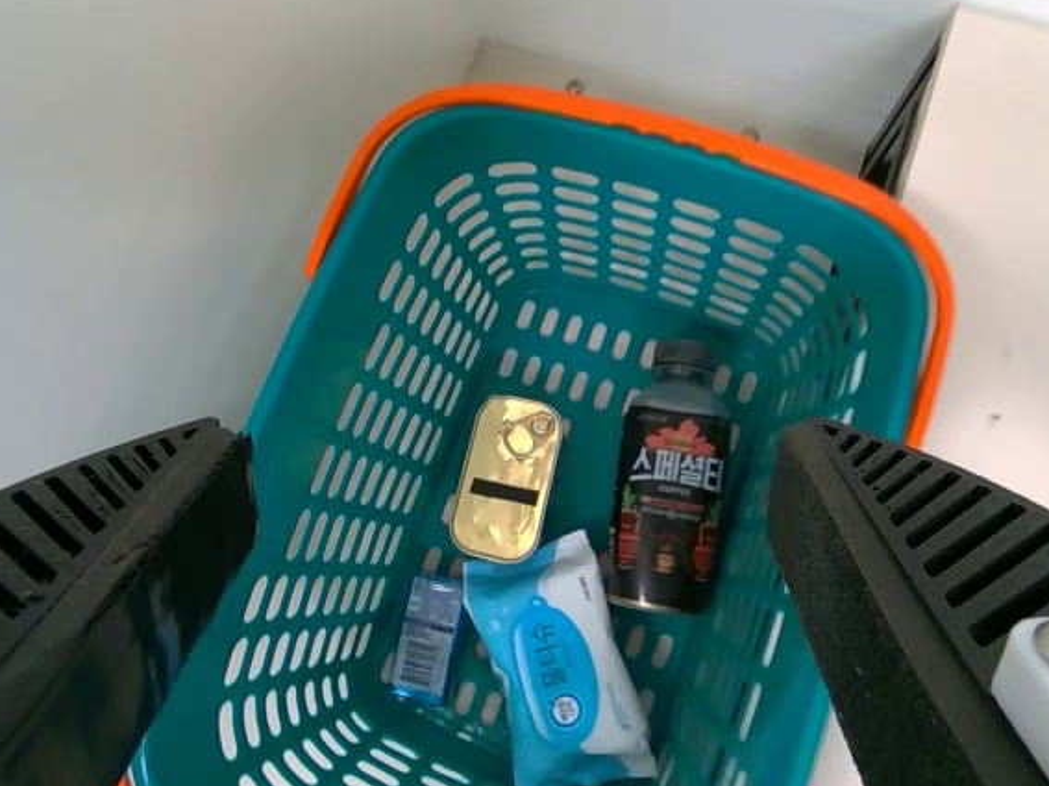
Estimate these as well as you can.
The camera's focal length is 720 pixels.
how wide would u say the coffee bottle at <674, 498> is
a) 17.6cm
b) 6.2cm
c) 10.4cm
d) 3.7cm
b

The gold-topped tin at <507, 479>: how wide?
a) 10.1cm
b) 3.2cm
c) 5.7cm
c

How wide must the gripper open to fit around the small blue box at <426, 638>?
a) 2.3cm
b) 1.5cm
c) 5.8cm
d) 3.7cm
d

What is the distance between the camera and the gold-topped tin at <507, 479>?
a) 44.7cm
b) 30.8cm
a

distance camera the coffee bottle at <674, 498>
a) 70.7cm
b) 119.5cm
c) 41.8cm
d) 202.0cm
c

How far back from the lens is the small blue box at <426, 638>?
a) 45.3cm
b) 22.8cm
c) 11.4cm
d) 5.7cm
a

